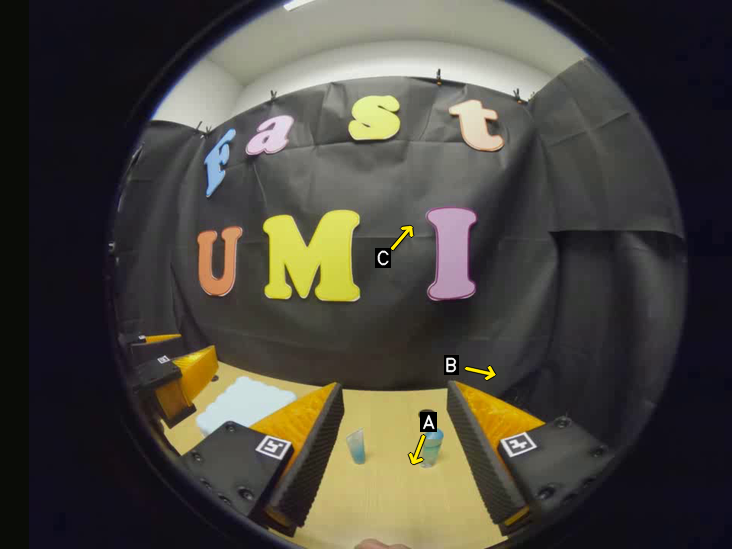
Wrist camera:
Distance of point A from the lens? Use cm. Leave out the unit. 45.2
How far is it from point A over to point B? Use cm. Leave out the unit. 50.0
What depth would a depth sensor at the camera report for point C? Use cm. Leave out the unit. 77.0
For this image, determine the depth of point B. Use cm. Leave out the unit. 77.2
